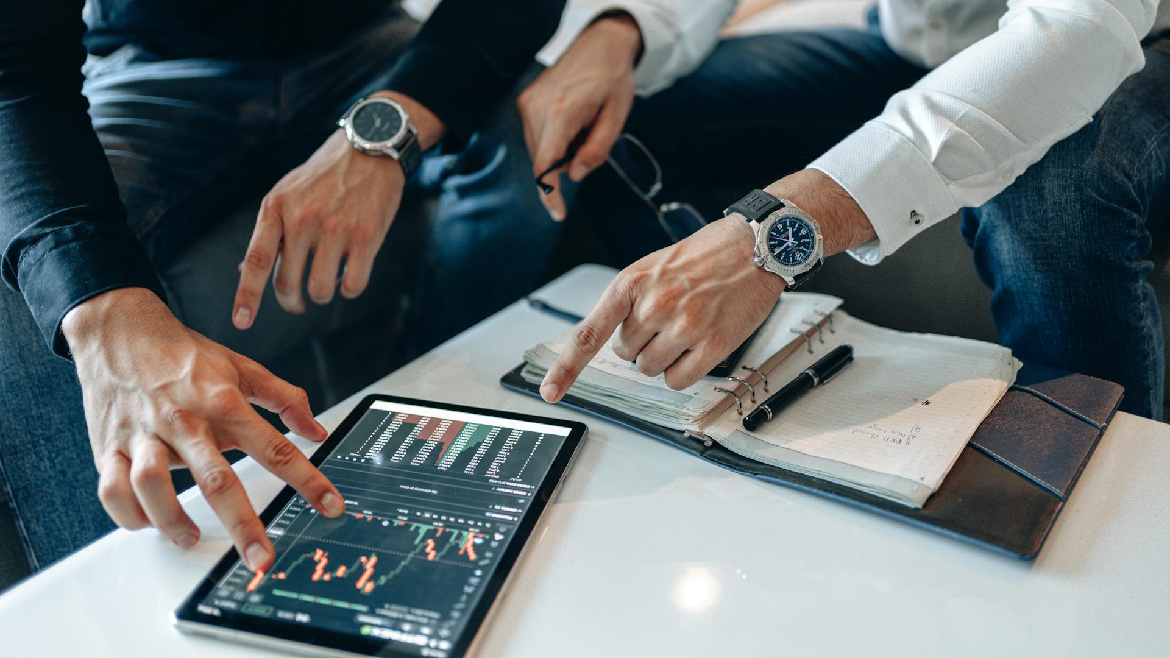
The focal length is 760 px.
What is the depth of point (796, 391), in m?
0.72
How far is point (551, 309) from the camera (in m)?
0.99
